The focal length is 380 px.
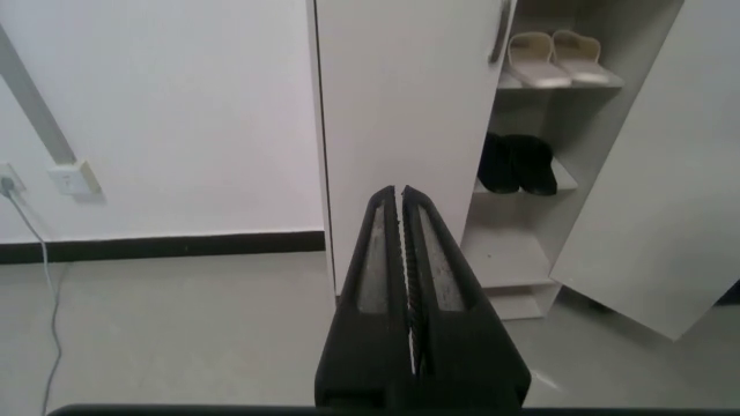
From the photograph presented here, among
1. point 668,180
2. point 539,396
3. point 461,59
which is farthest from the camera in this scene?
point 539,396

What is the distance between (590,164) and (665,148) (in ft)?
0.395

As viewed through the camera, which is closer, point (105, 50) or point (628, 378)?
point (105, 50)

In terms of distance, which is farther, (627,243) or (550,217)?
(550,217)

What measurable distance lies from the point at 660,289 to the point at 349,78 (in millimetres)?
619

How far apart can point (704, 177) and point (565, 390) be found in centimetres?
46.3

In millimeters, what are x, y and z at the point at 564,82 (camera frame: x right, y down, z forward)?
(269, -179, 518)

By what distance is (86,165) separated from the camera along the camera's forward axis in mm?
767

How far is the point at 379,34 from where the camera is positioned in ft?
1.390

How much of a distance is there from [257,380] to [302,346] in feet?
0.347

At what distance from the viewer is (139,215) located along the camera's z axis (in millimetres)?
858

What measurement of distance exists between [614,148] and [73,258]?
115.0 centimetres

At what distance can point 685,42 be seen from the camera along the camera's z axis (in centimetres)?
45.9

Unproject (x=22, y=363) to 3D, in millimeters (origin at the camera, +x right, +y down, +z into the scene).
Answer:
(-692, 301, 758)

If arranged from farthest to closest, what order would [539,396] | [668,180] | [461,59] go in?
[539,396], [668,180], [461,59]

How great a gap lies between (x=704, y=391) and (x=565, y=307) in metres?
0.282

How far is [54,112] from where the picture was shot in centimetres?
70.0

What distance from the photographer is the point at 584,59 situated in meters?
0.584

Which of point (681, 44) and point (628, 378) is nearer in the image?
point (681, 44)

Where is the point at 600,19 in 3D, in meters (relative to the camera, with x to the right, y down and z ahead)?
(0.372, -0.311, 0.605)

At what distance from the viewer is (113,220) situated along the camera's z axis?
33.91 inches

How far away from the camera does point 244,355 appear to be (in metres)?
0.768

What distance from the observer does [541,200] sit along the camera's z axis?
0.808 metres
